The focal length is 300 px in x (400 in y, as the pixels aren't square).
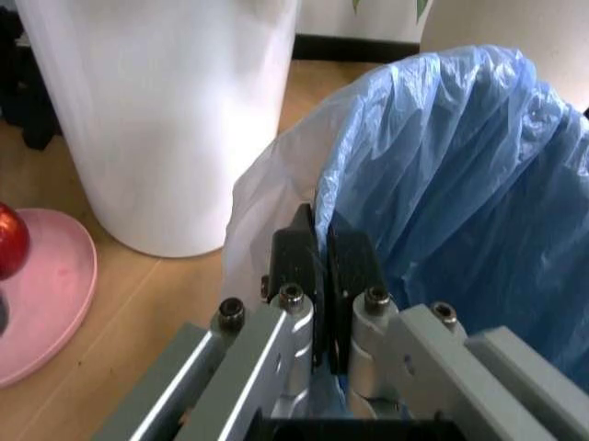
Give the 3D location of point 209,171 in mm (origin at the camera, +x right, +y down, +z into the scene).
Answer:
(-118, -54, 423)

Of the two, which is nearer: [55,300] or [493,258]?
[493,258]

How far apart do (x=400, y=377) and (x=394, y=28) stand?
112.8 cm

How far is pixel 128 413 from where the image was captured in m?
0.063

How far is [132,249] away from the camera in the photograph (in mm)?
509

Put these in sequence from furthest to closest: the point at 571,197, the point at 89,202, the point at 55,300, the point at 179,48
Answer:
the point at 89,202 → the point at 55,300 → the point at 179,48 → the point at 571,197

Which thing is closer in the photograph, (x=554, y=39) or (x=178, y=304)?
(x=178, y=304)

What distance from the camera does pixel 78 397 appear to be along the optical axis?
0.390 m

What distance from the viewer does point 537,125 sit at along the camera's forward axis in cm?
18.7

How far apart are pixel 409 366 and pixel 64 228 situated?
565mm

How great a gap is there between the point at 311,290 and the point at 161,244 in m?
0.452

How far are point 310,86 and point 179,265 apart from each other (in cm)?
58.3

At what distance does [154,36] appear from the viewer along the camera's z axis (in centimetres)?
29.7

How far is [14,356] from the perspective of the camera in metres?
0.386

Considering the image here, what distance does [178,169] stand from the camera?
40.3 cm

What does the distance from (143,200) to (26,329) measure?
20.1 cm

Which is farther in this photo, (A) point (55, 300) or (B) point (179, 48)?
(A) point (55, 300)

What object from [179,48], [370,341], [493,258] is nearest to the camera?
[370,341]

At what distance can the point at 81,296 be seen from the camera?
440 millimetres

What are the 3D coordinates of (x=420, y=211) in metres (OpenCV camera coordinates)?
(0.098, -0.006, 0.227)

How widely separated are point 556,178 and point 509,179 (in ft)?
0.082

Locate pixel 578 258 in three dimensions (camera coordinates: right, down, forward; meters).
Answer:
(0.188, 0.018, 0.195)

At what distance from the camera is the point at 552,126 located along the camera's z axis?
0.611 ft
